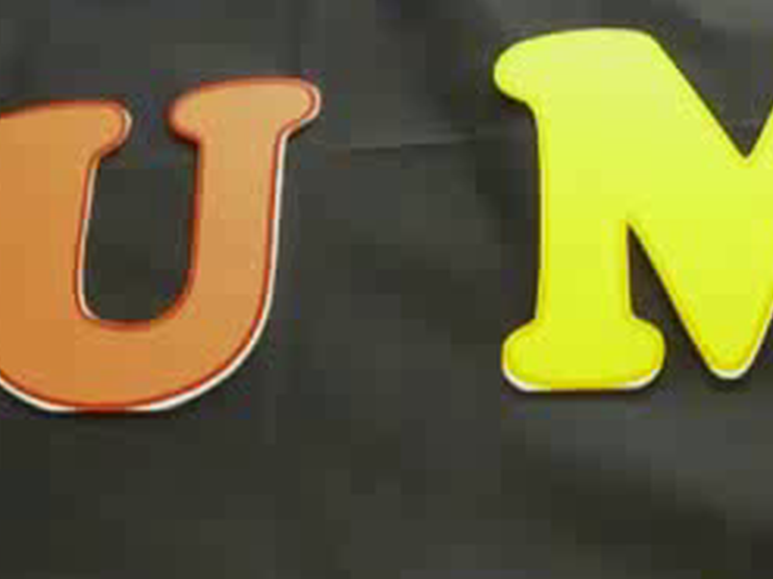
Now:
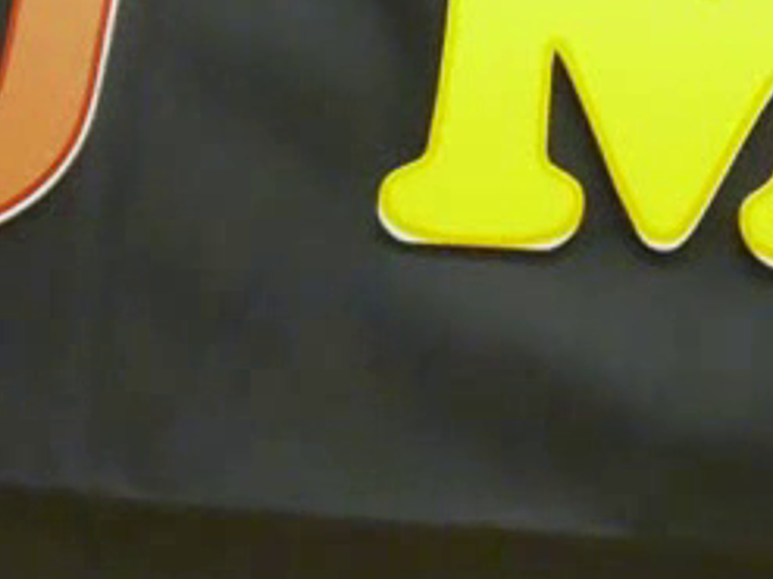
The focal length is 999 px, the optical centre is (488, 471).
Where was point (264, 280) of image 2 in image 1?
[416, 426]
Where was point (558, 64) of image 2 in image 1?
[632, 234]
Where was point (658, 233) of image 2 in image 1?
[726, 364]
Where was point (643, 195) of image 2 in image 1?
[710, 335]
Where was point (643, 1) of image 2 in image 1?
[692, 174]
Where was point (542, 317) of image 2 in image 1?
[641, 440]
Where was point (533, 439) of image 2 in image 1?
[642, 539]
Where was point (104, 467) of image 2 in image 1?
out of view
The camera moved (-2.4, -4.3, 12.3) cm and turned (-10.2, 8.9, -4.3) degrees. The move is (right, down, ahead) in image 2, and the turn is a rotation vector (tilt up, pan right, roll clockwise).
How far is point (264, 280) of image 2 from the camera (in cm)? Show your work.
In image 1: (416, 426)
Lens distortion: too large to triangulate
Depth by eye: about 50.8 cm
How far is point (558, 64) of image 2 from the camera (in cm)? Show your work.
In image 1: (632, 234)
Lens distortion: too large to triangulate
Depth by eye: about 50.0 cm
